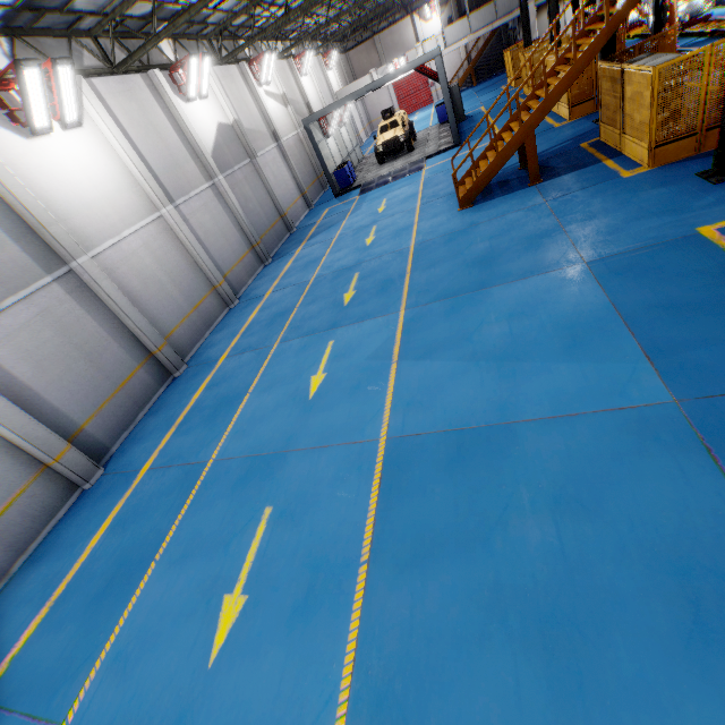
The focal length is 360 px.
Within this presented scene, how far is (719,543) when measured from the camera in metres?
3.47

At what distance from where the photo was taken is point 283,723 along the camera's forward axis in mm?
3766

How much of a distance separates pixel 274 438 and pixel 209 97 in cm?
1695

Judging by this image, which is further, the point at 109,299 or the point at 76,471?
the point at 109,299

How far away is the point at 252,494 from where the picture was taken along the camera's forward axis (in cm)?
642

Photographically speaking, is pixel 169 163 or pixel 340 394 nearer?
pixel 340 394

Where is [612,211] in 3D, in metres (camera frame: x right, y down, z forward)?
(6.01, -3.64, 8.72)

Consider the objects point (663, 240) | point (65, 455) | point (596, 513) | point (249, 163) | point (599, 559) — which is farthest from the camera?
point (249, 163)

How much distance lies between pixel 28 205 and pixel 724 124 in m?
15.6

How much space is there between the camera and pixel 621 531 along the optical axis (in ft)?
12.6

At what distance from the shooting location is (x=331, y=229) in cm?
1783

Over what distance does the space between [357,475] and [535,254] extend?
22.0ft

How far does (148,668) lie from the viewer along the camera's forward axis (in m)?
4.78

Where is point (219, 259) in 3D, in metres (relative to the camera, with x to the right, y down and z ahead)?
(-5.85, -4.18, 14.79)

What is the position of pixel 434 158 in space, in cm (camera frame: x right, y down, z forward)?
(408, -1159, 2055)

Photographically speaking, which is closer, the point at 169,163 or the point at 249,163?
the point at 169,163

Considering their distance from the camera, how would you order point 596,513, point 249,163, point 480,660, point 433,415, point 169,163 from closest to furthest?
point 480,660 → point 596,513 → point 433,415 → point 169,163 → point 249,163

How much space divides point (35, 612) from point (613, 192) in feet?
50.5

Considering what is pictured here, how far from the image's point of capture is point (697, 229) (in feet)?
23.0

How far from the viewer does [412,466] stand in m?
5.52

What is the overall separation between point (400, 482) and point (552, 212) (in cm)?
873

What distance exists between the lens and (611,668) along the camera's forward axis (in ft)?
10.3

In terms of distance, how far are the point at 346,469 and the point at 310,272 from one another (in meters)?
9.91
